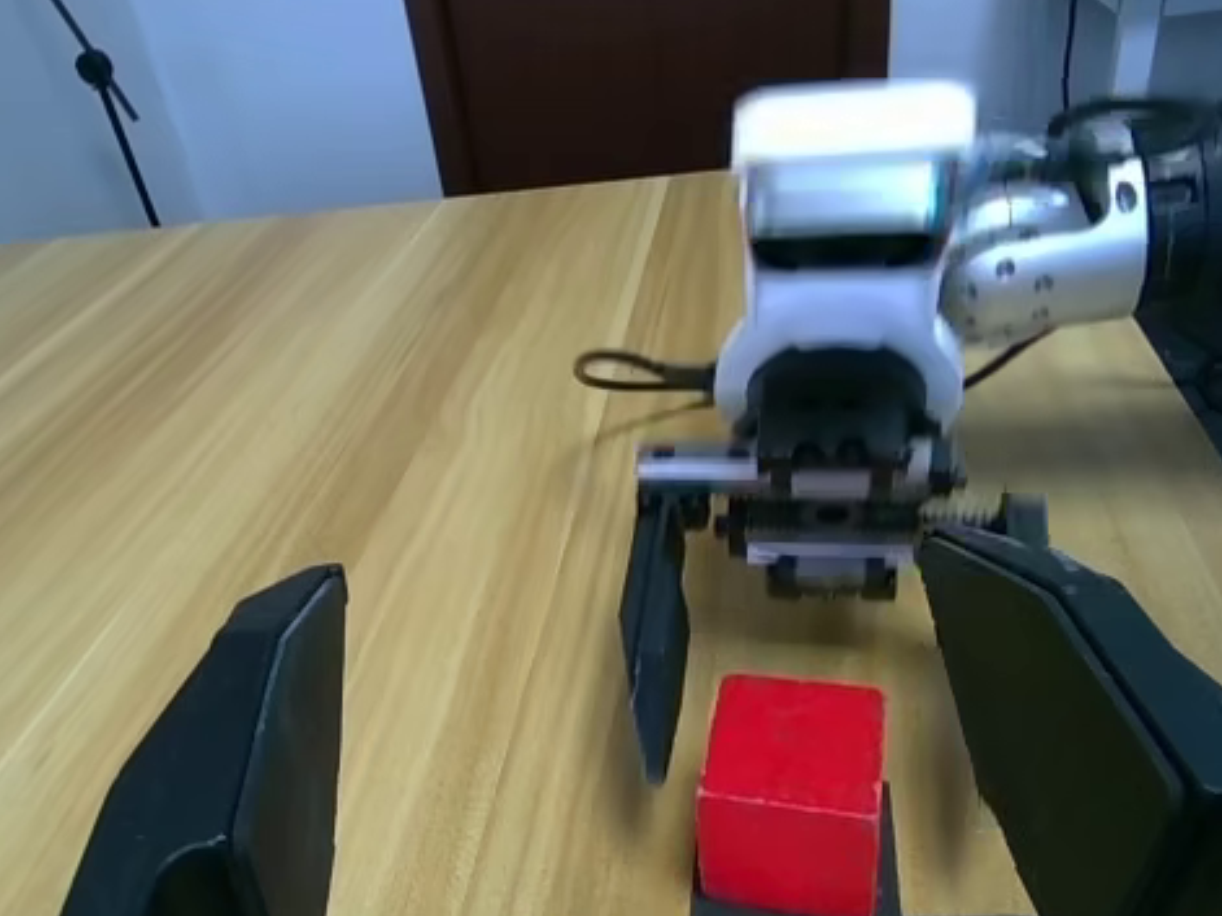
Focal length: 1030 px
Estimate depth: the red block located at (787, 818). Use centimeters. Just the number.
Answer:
22.9
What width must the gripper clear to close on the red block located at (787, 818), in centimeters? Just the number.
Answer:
3.9
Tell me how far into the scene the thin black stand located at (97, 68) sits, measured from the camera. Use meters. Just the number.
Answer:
1.756
